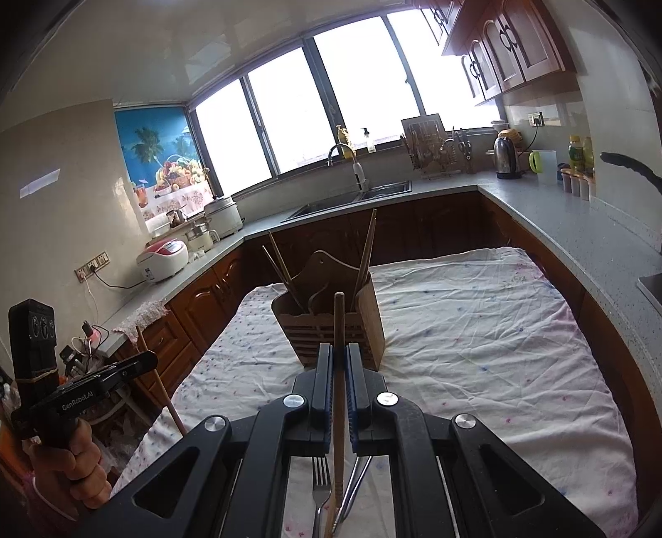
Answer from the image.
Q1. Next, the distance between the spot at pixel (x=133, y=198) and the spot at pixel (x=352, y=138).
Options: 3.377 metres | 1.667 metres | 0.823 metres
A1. 1.667 metres

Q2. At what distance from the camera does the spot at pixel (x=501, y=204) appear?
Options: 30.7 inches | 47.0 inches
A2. 30.7 inches

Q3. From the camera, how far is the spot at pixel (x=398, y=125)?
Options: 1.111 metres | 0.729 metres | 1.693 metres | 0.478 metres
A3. 1.693 metres

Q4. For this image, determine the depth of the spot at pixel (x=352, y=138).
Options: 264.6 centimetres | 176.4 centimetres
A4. 176.4 centimetres

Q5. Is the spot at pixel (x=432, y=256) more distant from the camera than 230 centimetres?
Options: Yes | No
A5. No

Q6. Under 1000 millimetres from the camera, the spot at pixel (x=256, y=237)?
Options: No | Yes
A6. No

